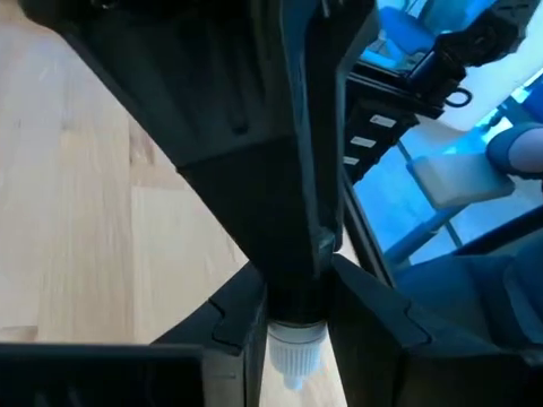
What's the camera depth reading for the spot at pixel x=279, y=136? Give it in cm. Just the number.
6.1
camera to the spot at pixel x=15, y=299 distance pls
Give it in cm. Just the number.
17.4
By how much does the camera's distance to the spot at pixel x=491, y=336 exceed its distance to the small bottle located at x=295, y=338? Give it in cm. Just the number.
48.9
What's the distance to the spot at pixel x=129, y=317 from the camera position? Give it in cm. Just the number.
19.7
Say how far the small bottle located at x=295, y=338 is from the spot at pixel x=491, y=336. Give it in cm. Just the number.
61.7
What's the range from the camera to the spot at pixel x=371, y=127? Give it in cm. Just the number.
55.7
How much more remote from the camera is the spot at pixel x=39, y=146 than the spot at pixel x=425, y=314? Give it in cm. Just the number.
16.3
